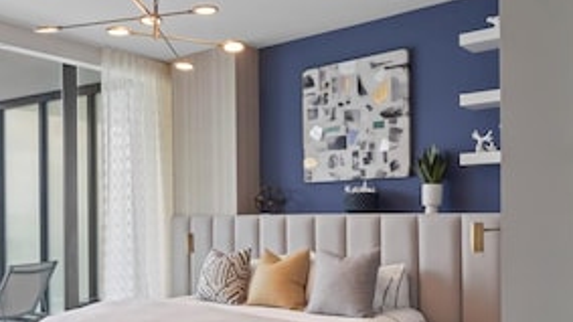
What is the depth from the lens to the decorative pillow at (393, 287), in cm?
380.1
